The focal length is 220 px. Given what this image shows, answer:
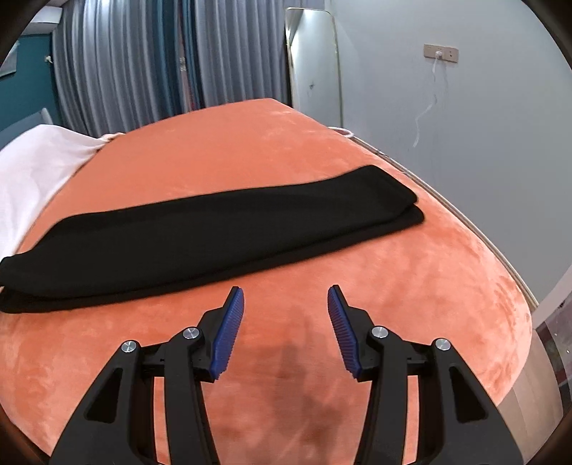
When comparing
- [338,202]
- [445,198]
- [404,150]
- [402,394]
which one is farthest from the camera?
[404,150]

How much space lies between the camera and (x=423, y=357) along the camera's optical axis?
0.065 meters

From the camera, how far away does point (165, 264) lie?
235 millimetres

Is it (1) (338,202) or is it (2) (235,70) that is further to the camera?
(2) (235,70)

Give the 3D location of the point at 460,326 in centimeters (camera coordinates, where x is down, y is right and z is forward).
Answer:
(9.1, 17.2, 15.3)

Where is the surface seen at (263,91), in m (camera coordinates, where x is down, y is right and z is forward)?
(-1.330, -0.218, 1.793)

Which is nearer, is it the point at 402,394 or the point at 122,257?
the point at 402,394

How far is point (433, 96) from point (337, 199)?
3.892 feet

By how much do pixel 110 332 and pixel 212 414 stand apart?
0.489ft

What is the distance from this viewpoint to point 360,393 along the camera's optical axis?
13.0 cm

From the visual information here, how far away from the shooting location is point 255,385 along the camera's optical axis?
14.2 centimetres

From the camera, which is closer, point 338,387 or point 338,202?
point 338,387

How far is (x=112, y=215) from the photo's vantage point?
0.327 m

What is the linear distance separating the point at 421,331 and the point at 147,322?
267 millimetres

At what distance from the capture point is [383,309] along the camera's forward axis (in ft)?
0.603

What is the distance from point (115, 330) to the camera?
17.2cm

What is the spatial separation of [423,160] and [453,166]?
247 millimetres

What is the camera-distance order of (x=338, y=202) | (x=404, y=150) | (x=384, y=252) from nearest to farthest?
(x=384, y=252)
(x=338, y=202)
(x=404, y=150)

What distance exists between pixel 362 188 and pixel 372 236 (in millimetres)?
112

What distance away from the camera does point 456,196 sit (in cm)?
97.4

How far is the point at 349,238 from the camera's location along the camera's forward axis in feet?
0.834

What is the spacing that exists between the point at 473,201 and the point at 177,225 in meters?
1.288

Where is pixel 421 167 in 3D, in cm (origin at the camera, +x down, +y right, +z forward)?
(-42.3, 86.9, 119.4)
